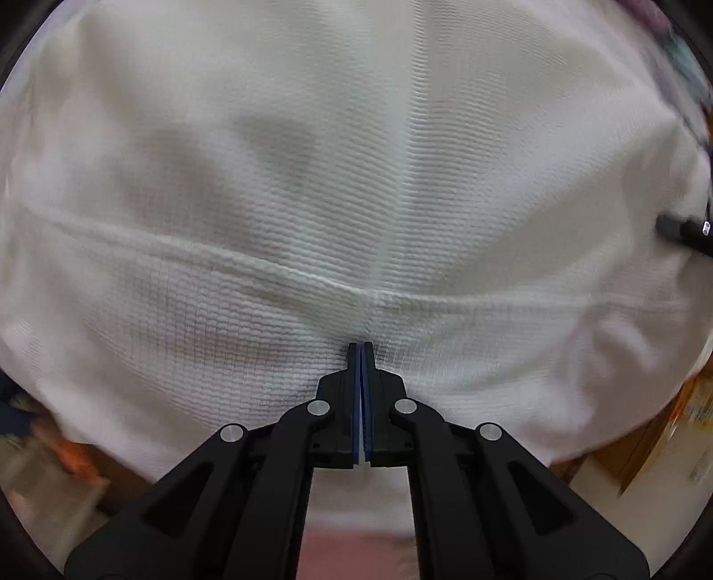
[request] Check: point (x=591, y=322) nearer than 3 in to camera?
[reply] no
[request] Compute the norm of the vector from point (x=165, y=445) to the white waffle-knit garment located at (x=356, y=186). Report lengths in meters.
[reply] They're about 0.164 m apart.
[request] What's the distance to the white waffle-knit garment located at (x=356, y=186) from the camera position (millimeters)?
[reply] Around 103 mm.
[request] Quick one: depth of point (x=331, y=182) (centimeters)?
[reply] 10.2 cm, roughly.
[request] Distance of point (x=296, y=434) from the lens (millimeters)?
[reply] 64 mm, roughly.
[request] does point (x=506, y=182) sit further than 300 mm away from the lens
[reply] no
